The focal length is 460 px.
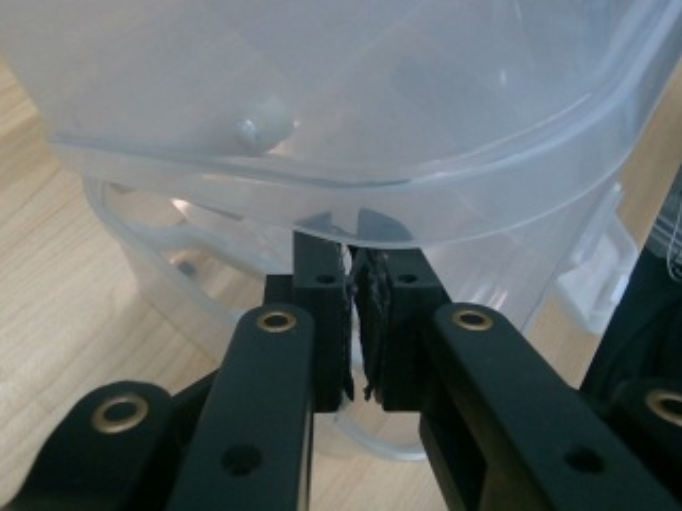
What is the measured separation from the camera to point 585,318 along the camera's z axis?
0.246 metres

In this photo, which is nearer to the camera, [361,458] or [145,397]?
[145,397]

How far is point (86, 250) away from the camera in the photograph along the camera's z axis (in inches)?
10.53

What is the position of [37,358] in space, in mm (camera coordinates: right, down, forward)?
(-162, 55, 236)

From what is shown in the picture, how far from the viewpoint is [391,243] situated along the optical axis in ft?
0.341

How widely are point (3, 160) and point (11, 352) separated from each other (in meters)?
0.128

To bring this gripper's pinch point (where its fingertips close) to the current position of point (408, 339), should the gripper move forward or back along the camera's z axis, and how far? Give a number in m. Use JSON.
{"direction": "back", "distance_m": 0.028}

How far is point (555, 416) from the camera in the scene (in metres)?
0.057

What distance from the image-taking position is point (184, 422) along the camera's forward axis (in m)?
0.062

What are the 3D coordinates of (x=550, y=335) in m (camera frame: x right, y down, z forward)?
(0.139, 0.053, 0.317)

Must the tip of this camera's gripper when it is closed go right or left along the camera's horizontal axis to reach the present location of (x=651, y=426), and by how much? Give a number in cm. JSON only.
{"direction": "right", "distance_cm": 3.5}

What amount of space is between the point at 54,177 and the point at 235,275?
135 mm

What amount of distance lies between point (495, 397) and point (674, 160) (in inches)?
18.49

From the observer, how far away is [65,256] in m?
0.263

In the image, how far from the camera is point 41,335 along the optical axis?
0.241 m

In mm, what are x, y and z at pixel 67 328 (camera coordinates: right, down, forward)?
(-152, 41, 246)

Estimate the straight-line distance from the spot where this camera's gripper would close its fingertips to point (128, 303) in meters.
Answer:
0.196

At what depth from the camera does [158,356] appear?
251mm

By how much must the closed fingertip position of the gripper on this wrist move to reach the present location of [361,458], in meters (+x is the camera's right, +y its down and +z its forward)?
(0.008, 0.109, 0.141)

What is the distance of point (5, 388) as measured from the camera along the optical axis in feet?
0.742

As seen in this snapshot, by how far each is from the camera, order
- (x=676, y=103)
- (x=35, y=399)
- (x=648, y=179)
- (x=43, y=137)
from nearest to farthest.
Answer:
(x=35, y=399)
(x=43, y=137)
(x=648, y=179)
(x=676, y=103)

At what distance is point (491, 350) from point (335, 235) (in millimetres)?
46

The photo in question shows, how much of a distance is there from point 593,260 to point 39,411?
30.6 cm

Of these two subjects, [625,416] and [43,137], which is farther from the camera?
[43,137]

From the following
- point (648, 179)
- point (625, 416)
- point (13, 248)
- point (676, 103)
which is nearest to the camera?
point (625, 416)

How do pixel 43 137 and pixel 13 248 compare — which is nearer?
pixel 13 248

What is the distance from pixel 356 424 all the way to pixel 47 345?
0.174 metres
